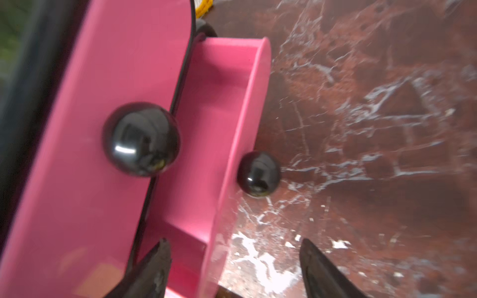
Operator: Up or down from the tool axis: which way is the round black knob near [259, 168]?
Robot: up
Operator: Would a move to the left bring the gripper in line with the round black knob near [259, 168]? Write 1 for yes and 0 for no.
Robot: 0
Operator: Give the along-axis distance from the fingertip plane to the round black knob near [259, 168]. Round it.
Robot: 3 cm
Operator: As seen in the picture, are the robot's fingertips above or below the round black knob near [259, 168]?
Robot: below
